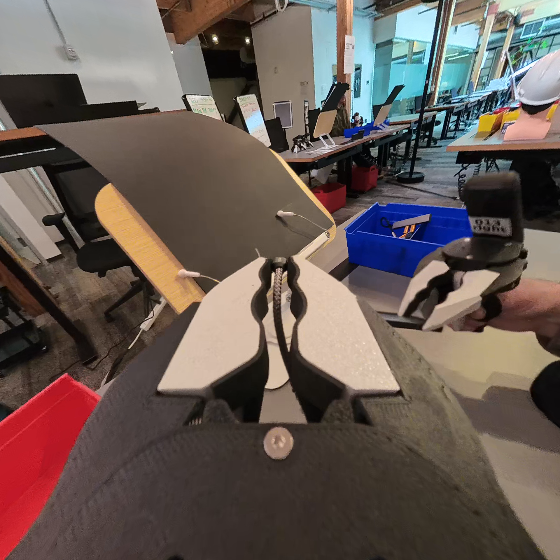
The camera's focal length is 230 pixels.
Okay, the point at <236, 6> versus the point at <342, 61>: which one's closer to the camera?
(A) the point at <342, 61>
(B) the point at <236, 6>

A

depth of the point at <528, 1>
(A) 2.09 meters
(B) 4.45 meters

B

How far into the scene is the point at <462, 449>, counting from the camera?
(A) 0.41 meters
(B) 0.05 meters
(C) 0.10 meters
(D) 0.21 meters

B

